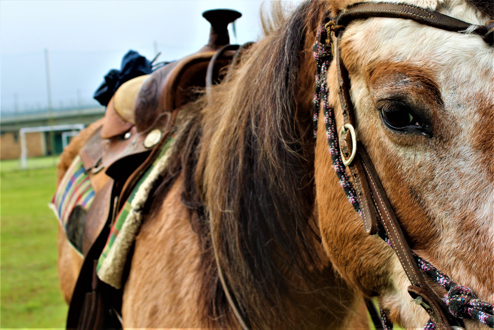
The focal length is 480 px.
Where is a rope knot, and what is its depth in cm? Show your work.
Pixel: (459, 301)
Edges: (457, 286), (462, 318)
Apparent size = sqrt((462 - 457)^2 + (318 - 286)^2) = 32 px
Real size ≈ 3.5 cm
Depth = focal length * real size / apparent size = 480 * 3.5 / 32 = 52.5 cm
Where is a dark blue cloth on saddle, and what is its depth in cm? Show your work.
Pixel: (122, 75)
Edges: (95, 98), (145, 57)
Apparent size = sqrt((145 - 95)^2 + (98 - 57)^2) = 65 px
Real size ≈ 17.0 cm
Depth = focal length * real size / apparent size = 480 * 17.0 / 65 = 125.5 cm
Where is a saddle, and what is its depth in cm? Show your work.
Pixel: (136, 155)
Edges: (66, 325), (205, 12)
Apparent size = sqrt((205 - 66)^2 + (325 - 12)^2) = 342 px
Real size ≈ 66.5 cm
Depth = focal length * real size / apparent size = 480 * 66.5 / 342 = 93.3 cm
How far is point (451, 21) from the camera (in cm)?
52.0
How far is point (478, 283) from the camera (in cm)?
51.1
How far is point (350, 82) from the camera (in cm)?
57.8
